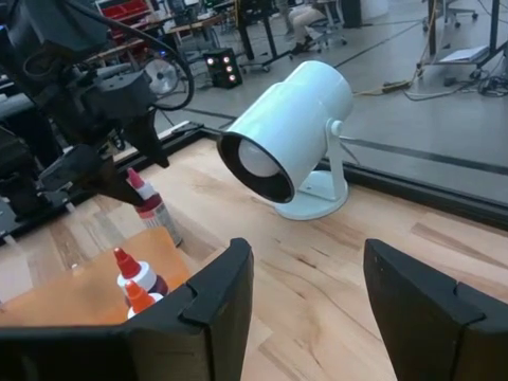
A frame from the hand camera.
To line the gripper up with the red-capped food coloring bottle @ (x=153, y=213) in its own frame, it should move 16.4 centimetres left and 11.9 centimetres down.
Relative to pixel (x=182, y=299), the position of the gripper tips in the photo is higher.
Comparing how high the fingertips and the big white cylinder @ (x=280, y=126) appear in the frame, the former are lower.
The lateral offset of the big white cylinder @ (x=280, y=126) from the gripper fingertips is 0.6 centimetres left.
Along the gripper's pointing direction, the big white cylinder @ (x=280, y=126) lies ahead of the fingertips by 26.5 centimetres.
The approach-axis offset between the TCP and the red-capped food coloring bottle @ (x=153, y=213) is 29.6 centimetres.
